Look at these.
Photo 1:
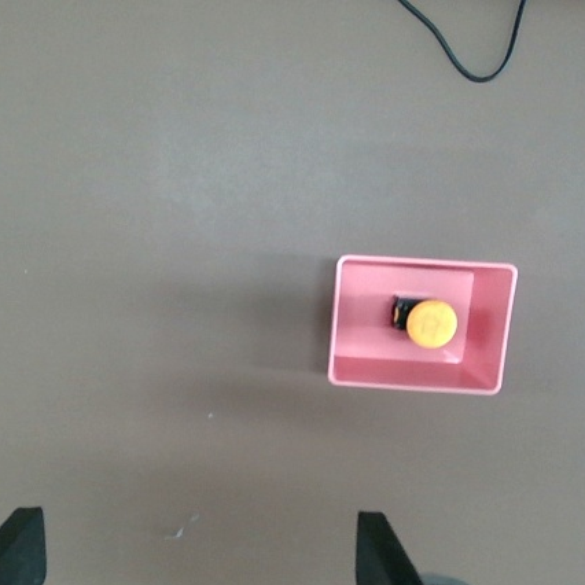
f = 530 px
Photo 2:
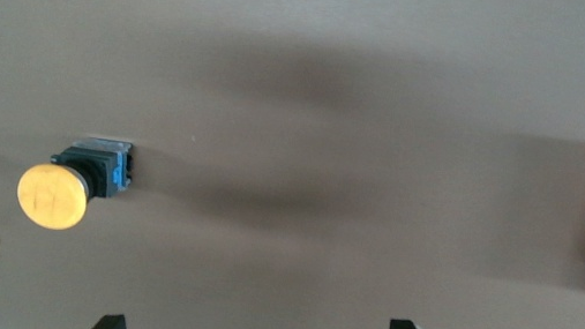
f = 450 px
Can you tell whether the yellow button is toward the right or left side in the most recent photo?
Left.
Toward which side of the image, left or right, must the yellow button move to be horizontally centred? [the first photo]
Left.
